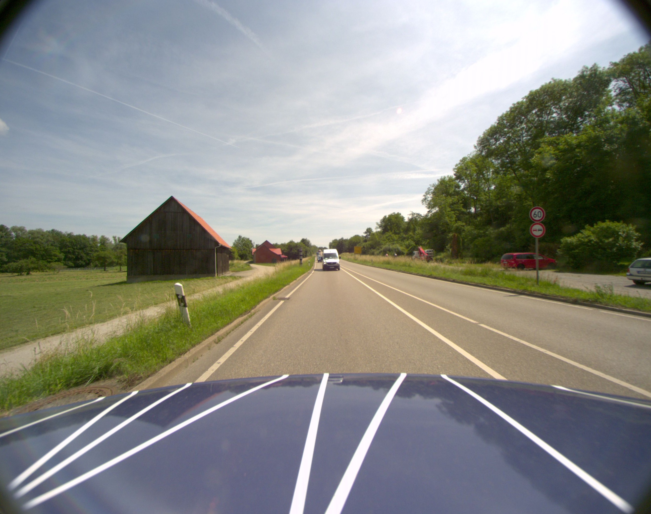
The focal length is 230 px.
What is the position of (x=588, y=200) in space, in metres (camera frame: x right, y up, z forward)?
(28.14, 6.37, 24.63)

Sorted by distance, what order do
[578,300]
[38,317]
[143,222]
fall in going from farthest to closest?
[143,222], [38,317], [578,300]

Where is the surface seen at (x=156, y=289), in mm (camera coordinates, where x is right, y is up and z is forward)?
(-16273, -2871, 21806)

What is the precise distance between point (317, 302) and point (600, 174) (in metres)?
34.1

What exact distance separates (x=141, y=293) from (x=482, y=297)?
24514 millimetres

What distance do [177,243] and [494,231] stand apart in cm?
5722

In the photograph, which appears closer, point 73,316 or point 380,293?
point 380,293

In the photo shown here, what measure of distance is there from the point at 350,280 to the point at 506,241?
133 ft

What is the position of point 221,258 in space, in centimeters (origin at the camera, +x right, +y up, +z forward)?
(-1612, 9, 3517)

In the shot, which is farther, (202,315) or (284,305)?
(284,305)

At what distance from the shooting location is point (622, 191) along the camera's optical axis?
2262cm

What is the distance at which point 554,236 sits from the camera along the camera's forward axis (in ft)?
96.6

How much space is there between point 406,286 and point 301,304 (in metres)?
6.37

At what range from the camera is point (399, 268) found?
23.8 m

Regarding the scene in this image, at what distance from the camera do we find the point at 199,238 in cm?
3044

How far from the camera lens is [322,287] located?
1251 cm

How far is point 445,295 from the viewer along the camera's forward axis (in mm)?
9293

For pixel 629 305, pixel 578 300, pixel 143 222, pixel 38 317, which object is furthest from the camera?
pixel 143 222

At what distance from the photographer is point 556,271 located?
19994mm

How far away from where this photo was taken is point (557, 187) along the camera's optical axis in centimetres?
2704

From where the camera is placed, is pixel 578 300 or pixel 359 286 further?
pixel 359 286

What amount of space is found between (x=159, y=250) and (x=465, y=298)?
33.9m

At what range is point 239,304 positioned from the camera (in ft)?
22.9
